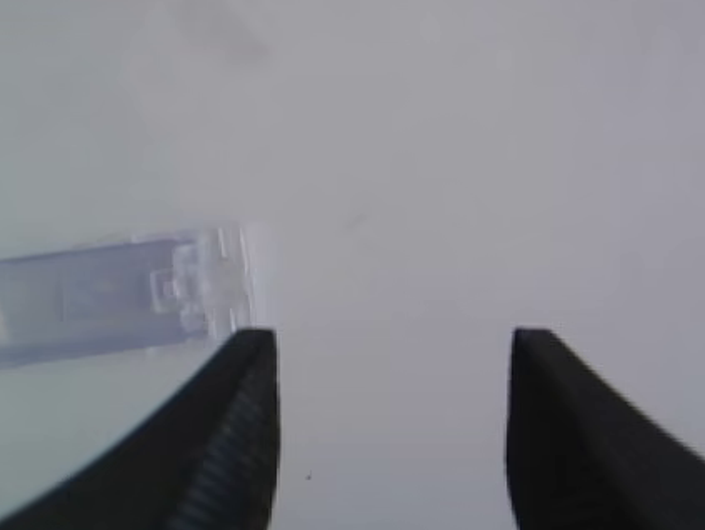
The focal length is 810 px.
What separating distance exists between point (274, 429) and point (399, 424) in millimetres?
161

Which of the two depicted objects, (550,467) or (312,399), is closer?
(550,467)

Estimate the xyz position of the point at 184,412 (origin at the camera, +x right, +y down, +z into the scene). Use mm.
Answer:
(-19, 17, 94)

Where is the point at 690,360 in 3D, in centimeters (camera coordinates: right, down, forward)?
(11.6, 3.3, 27.8)

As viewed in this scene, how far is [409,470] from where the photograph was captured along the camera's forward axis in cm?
27.7

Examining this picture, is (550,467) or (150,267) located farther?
(150,267)

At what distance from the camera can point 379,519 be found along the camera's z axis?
279 mm

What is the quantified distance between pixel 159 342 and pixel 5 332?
0.154 feet

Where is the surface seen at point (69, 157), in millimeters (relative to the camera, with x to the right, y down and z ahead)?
(-89, -34, 259)

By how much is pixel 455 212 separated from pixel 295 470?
0.100 metres

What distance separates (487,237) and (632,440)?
0.609 ft

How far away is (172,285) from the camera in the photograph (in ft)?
0.874

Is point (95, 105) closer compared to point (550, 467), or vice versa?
point (550, 467)

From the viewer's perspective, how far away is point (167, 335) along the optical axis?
0.268 metres

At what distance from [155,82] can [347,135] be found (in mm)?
62

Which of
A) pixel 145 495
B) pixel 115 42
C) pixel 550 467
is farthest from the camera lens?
pixel 115 42

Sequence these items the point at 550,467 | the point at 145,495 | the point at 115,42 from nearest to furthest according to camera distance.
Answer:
the point at 145,495
the point at 550,467
the point at 115,42

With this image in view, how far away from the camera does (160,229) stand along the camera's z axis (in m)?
0.264

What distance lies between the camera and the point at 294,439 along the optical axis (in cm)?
27.4

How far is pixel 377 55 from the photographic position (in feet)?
0.850

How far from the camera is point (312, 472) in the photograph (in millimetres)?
276

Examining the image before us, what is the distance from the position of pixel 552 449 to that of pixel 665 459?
0.64 inches

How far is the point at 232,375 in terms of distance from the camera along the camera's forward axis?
103 millimetres
